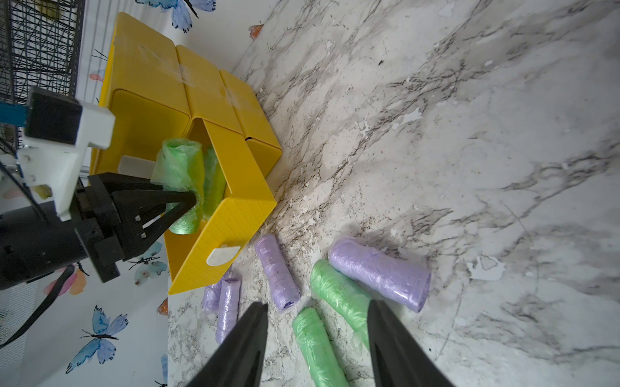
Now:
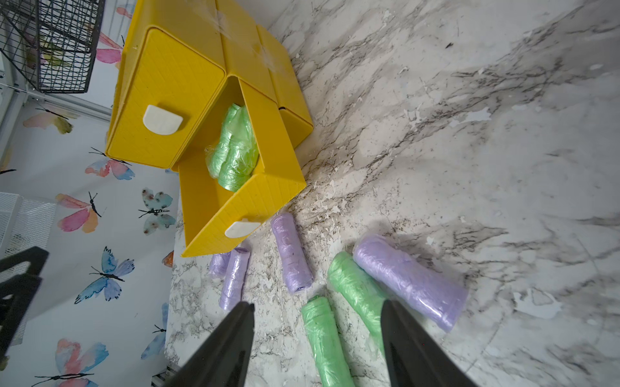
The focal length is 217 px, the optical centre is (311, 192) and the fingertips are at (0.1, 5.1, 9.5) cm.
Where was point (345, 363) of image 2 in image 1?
[339, 369]
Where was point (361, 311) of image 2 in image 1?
[343, 311]
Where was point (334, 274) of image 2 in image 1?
[315, 282]
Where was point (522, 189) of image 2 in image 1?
[456, 171]
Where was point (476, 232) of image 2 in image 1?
[428, 216]
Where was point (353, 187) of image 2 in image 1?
[323, 198]
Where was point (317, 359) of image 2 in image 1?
[311, 370]
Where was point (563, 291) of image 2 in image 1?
[503, 252]
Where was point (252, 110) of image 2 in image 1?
[218, 145]
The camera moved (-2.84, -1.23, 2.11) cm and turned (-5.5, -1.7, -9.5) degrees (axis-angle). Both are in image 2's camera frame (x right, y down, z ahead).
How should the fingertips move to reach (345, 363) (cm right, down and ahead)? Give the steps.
In image 1: (339, 369)
Lens distortion: small, but non-square pixels can throw off triangulation
Depth by eye ~ 24.4 cm
Right of the camera ~ 3.8 cm
Down from the camera ~ 18.0 cm
From the fingertips = (right, down, depth) - fingertips = (3.8, 18.0, 24.4) - (0.1, 5.1, 9.5) = (3.7, 12.9, 14.9) cm
Between the fingers? no
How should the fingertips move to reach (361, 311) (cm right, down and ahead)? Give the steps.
In image 1: (343, 311)
Lens distortion: small
Corrected for the turn = (343, 311) rotated by (5.5, 1.7, 9.5) degrees = (330, 290)
Parallax in x = 330 - 361 = -31 px
Pixels from centre = 330 - 311 = 19 px
Depth = (focal length * move right - pixels from centre * move ahead) / parallax = (217 * (-2.84) - 19 * 2.11) / (-31) = (-616.28 - 40.09) / (-31) = -656.37 / (-31) = 21.2 cm
Right of the camera ~ 4.9 cm
Down from the camera ~ 10.8 cm
From the fingertips = (right, down, depth) - fingertips = (4.9, 10.8, 21.2) - (0.1, 5.1, 9.5) = (4.8, 5.7, 11.7) cm
Between the fingers? no
